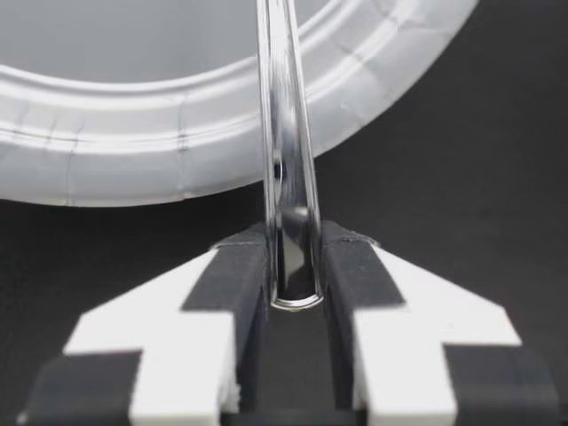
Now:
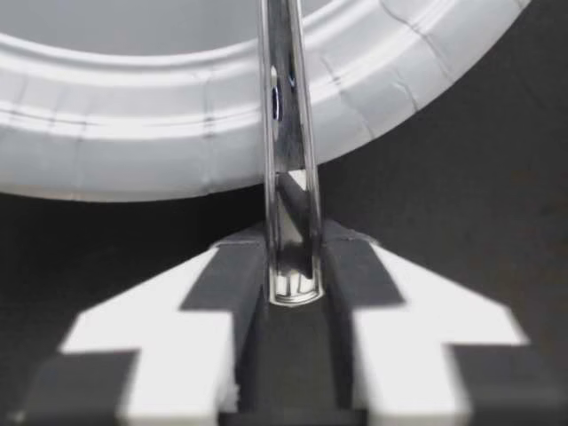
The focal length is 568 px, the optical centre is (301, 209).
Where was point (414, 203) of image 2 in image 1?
[366, 206]
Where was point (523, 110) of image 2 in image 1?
[461, 124]
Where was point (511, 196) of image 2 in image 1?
[454, 199]
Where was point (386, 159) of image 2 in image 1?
[340, 168]
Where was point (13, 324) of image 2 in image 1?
[13, 316]
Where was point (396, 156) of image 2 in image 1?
[349, 165]
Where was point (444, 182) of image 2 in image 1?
[392, 187]
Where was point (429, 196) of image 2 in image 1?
[380, 200]
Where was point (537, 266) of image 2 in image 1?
[480, 262]
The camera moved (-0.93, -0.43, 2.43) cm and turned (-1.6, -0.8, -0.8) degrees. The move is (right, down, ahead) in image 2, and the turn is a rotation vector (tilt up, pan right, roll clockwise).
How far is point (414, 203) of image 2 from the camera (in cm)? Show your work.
Match in image 1: (366, 206)
Lens distortion: small
Corrected for the turn = (366, 206) rotated by (1.6, 0.8, 0.8) degrees = (374, 191)
Parallax in x = 374 - 414 = -40 px
Pixels from centre = 374 - 301 = 73 px
Depth = (focal length · move right - pixels from centre · move ahead) / parallax = (568 · (-0.93) - 73 · 2.43) / (-40) = (-528.24 - 177.39) / (-40) = -705.63 / (-40) = 17.6 cm
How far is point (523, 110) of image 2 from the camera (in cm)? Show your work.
Match in image 1: (461, 124)
Lens distortion: small
Corrected for the turn = (461, 124) rotated by (1.6, 0.8, 0.8) degrees = (472, 110)
Parallax in x = 472 - 523 = -51 px
Pixels from centre = 472 - 301 = 171 px
Depth = (focal length · move right - pixels from centre · move ahead) / parallax = (568 · (-0.93) - 171 · 2.43) / (-51) = (-528.24 - 415.53) / (-51) = -943.77 / (-51) = 18.5 cm
